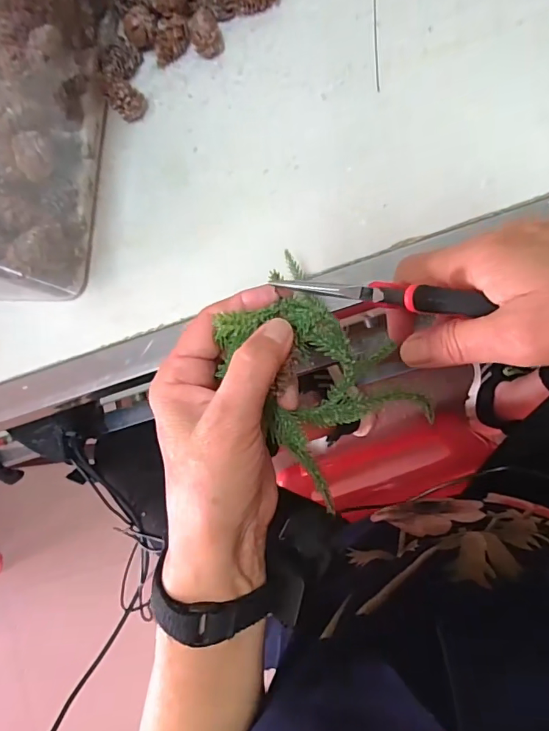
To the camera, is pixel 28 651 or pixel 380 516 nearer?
pixel 380 516

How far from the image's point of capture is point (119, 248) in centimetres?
35.4

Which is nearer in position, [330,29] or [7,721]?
[330,29]

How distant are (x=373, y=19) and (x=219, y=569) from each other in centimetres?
38.7

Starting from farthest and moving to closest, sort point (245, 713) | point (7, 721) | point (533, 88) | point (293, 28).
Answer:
point (7, 721) > point (293, 28) > point (533, 88) > point (245, 713)

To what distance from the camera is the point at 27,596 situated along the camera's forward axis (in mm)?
1266

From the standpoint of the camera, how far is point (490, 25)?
0.325 meters

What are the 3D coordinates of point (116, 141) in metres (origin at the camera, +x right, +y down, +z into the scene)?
(-0.125, -0.178, 0.363)

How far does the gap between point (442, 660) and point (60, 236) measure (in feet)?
1.108

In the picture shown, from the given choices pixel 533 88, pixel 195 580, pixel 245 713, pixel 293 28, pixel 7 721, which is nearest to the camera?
pixel 195 580

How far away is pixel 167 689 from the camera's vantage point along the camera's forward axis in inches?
9.40

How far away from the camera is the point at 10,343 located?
1.224ft

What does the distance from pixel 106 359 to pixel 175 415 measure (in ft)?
0.499

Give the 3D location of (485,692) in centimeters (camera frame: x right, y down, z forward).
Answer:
(9.1, 14.2, 19.8)

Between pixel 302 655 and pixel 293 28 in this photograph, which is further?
pixel 293 28

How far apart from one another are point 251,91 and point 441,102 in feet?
0.460

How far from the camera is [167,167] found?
0.353 m

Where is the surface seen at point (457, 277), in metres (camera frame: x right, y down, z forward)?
(0.080, -0.039, 0.201)

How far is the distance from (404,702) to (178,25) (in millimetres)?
449

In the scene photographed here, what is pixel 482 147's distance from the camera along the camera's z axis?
31.6cm

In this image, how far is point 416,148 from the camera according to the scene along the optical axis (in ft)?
1.060

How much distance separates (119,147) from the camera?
362mm

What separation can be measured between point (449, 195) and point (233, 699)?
1.100 feet
